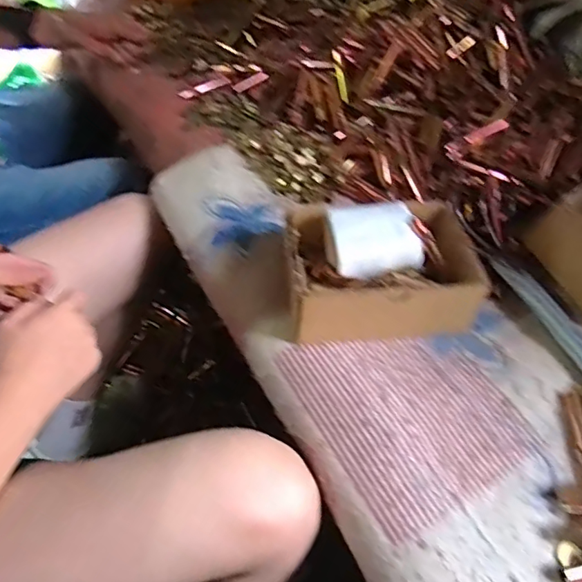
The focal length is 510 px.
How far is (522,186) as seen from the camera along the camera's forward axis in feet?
2.052

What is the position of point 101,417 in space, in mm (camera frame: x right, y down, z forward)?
(-331, 220, 888)

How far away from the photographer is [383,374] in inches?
19.15

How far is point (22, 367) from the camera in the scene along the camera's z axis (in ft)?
1.506

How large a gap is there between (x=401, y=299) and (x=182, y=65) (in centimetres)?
66.8

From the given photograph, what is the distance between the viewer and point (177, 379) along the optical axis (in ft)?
3.404

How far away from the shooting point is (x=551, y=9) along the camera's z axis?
694 millimetres

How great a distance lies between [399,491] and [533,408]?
0.510 feet

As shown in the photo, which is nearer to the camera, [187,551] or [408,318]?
[187,551]

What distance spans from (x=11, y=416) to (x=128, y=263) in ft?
0.960

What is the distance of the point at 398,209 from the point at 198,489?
32.0cm

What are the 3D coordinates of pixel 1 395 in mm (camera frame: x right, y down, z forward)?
(-251, 91, 442)

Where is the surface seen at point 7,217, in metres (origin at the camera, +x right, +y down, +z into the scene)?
(-0.450, -0.117, 0.820)

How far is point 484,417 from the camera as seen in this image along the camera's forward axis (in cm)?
45.8

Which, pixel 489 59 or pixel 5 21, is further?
pixel 5 21

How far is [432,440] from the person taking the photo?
17.42 inches

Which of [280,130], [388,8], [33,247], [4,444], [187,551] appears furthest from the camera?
[388,8]

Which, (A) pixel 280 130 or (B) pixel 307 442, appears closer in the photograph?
(B) pixel 307 442

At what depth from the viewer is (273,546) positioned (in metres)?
0.412

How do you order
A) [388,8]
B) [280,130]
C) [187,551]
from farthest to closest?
[388,8]
[280,130]
[187,551]

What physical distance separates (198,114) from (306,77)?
0.571ft

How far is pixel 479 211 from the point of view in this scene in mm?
610

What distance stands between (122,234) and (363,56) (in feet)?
1.387
